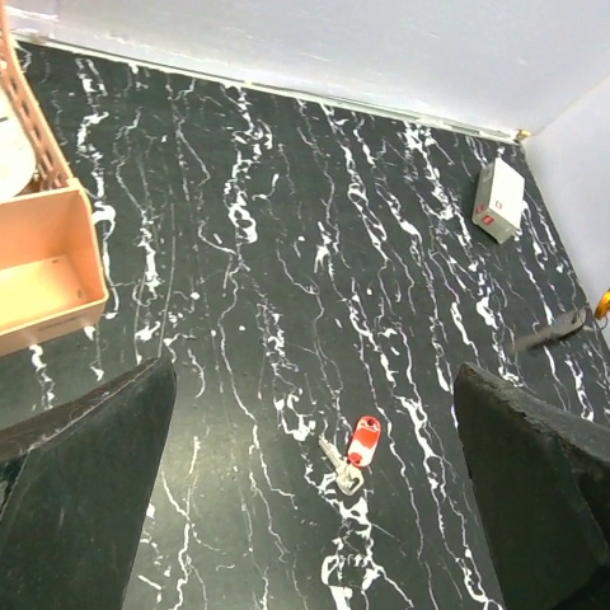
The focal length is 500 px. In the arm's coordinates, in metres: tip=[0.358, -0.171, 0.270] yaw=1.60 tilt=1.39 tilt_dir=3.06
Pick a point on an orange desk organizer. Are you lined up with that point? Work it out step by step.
Orange desk organizer: pixel (12, 270)
Going straight down, the gripper lands at: (131, 485)
Offset right in the image ≈ -0.111 m
Offset up in the image ≈ 0.138 m
Image right, in the arm's axes = (cos(yaw), sin(yaw)) = (cos(1.60), sin(1.60)) = (-0.029, 1.000)
Image up, in the arm's axes = (-sin(yaw), cos(yaw)) = (-1.000, -0.029)
Move = offset right × image right + offset up × image up = -0.111 × (-0.029, 1.000) + 0.138 × (-1.000, -0.029) = (-0.135, -0.115) m
Target = tip + move = (0.358, -0.171) + (-0.135, -0.115) = (0.223, -0.286) m
Length of the move = √((-0.135)² + (-0.115)²) = 0.177 m
Lined up (within 0.02 m)? 0.177 ≥ 0.02, so no
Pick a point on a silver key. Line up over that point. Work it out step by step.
Silver key: pixel (347, 475)
Going straight down, the gripper lands at: (131, 485)
Offset right in the image ≈ 0.176 m
Offset up in the image ≈ 0.022 m
Image right, in the arm's axes = (cos(yaw), sin(yaw)) = (cos(1.60), sin(1.60)) = (-0.029, 1.000)
Image up, in the arm's axes = (-sin(yaw), cos(yaw)) = (-1.000, -0.029)
Move = offset right × image right + offset up × image up = 0.176 × (-0.029, 1.000) + 0.022 × (-1.000, -0.029) = (-0.027, 0.175) m
Target = tip + move = (0.358, -0.171) + (-0.027, 0.175) = (0.331, 0.004) m
Length of the move = √((-0.027)² + 0.175²) = 0.177 m
Lined up before the move (within 0.02 m)? 0.177 ≥ 0.02, so no
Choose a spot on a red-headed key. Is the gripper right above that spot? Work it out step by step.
Red-headed key: pixel (367, 431)
Going straight down, the gripper lands at: (131, 485)
Offset right in the image ≈ 0.196 m
Offset up in the image ≈ 0.062 m
Image right, in the arm's axes = (cos(yaw), sin(yaw)) = (cos(1.60), sin(1.60)) = (-0.029, 1.000)
Image up, in the arm's axes = (-sin(yaw), cos(yaw)) = (-1.000, -0.029)
Move = offset right × image right + offset up × image up = 0.196 × (-0.029, 1.000) + 0.062 × (-1.000, -0.029) = (-0.068, 0.194) m
Target = tip + move = (0.358, -0.171) + (-0.068, 0.194) = (0.290, 0.023) m
Length of the move = √((-0.068)² + 0.194²) = 0.206 m
Lined up (within 0.02 m)? 0.206 ≥ 0.02, so no
